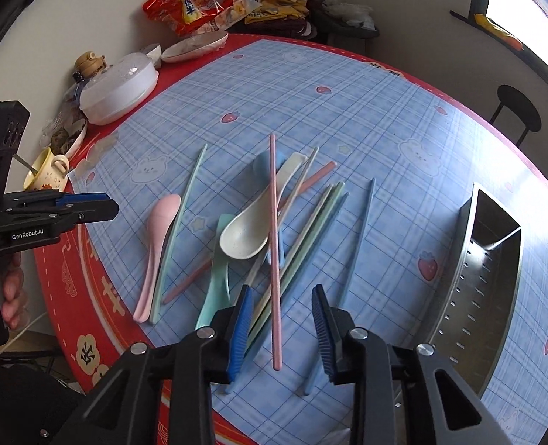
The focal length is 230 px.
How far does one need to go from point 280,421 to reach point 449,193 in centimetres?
31.3

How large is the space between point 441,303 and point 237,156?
0.892ft

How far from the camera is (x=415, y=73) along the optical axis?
79.5 cm

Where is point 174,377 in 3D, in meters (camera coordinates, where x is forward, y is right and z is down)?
(0.051, -0.030, 0.045)

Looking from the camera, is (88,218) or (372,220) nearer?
(88,218)

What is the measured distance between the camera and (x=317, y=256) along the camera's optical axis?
206mm

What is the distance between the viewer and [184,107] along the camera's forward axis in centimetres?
35.2

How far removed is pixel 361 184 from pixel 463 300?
0.568ft

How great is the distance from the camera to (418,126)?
0.913 ft

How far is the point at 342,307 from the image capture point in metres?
0.177

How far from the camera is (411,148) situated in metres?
0.258

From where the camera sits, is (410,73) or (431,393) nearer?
(431,393)

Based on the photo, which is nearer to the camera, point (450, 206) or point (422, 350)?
point (422, 350)

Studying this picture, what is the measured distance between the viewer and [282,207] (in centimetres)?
21.2

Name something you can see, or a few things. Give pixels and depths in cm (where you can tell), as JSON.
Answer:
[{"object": "green spoon", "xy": [218, 282], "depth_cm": 18.8}, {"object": "mug", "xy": [48, 168]}, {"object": "cream spoon", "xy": [245, 234], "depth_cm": 19.3}, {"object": "long pink chopstick", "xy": [273, 245], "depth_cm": 18.9}, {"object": "perforated steel tray", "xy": [482, 267]}, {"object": "white lidded container", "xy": [116, 86], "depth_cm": 32.0}]

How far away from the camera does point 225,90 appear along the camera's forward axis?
359 mm

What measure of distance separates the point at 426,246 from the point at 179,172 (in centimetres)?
30.5

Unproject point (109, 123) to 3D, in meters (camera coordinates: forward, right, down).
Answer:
(0.388, -0.382, -0.233)
